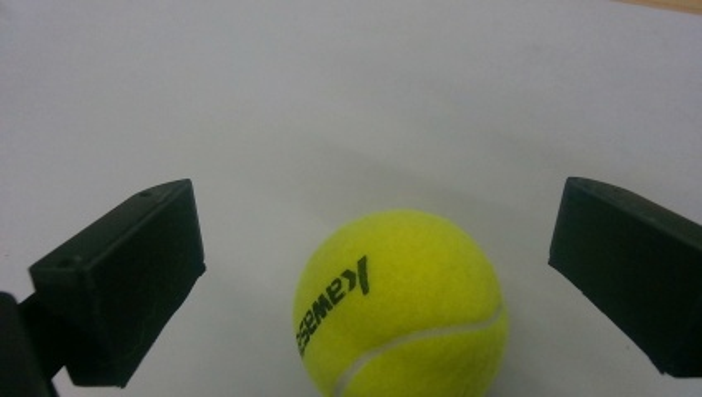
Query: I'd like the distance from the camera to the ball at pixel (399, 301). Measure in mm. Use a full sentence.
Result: Looking through the camera, the ball at pixel (399, 301) is about 87 mm away.
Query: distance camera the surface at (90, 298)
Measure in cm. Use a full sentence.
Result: From where the picture was taken, the surface at (90, 298) is about 5.5 cm away.
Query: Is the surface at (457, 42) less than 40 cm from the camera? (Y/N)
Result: Y.
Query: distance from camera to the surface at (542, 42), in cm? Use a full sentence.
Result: The surface at (542, 42) is at a depth of 18.3 cm.
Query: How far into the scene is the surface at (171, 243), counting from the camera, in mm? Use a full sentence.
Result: The surface at (171, 243) is at a depth of 75 mm.
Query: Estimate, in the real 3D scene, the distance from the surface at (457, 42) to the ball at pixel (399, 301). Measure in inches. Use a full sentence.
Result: The vector from the surface at (457, 42) to the ball at pixel (399, 301) has a length of 6.2 in.
